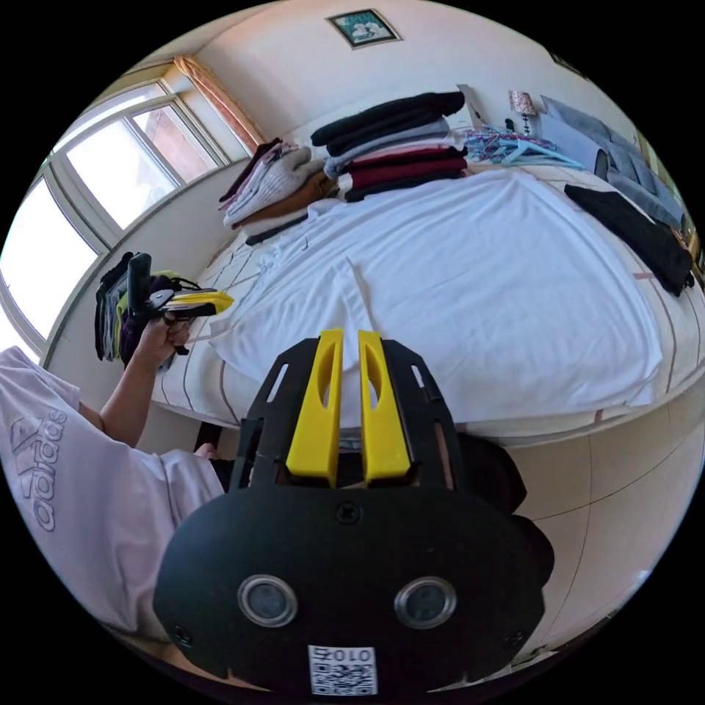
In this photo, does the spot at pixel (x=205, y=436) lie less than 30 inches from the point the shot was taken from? No.
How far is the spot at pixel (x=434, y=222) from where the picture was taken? 11.4 inches.
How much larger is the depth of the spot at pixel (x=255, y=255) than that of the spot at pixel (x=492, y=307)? 15.9 inches.
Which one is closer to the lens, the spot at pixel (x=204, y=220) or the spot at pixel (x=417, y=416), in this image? The spot at pixel (x=417, y=416).
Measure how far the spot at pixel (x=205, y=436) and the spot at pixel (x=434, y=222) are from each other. 58.0 inches.
